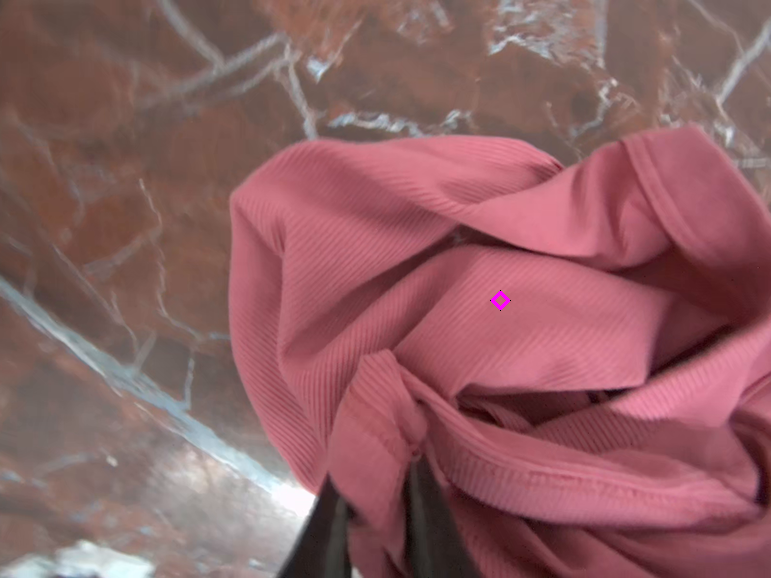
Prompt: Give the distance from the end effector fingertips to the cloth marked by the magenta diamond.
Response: Approximately 5.9 centimeters.

